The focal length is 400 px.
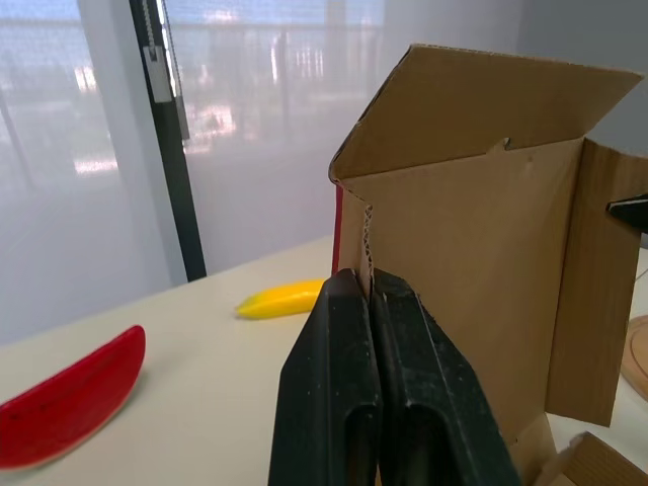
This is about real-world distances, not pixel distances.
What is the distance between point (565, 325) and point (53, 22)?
0.685 metres

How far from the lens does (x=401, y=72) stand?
80mm

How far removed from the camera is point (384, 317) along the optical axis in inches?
2.80

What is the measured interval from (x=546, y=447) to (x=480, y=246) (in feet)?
0.579

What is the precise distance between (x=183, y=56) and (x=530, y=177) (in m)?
0.632

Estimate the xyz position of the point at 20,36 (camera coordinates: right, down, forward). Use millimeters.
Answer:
(-400, -274, 523)

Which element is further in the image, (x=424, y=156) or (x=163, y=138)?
(x=163, y=138)

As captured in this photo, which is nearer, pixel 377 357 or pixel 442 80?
pixel 377 357

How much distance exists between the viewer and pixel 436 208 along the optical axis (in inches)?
5.42

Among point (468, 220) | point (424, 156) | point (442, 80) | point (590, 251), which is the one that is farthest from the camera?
point (590, 251)

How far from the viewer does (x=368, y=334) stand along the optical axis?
0.222 feet

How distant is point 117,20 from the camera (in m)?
0.571

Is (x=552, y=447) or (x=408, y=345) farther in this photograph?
(x=552, y=447)

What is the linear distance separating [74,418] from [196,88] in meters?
0.552

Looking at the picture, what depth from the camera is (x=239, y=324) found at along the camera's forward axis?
44.3 centimetres

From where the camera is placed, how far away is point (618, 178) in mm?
206

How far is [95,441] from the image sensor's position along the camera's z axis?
1.026ft

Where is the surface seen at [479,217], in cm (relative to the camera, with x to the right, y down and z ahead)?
(6.2, -1.1, 15.9)

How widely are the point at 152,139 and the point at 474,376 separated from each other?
69.7 cm

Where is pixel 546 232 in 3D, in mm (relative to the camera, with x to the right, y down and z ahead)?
(115, -6, 207)

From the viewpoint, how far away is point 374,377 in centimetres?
6.1

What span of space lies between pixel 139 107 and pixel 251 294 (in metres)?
0.368

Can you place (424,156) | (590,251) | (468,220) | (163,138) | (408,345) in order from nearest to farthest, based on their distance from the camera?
1. (408,345)
2. (424,156)
3. (468,220)
4. (590,251)
5. (163,138)
